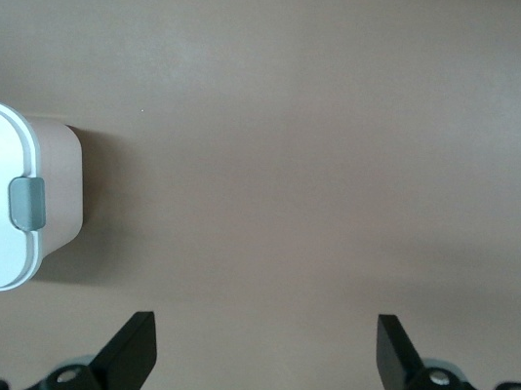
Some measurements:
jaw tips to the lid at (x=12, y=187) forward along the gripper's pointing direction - 29.6 cm.
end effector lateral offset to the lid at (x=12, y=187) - Left by 32.9 cm.
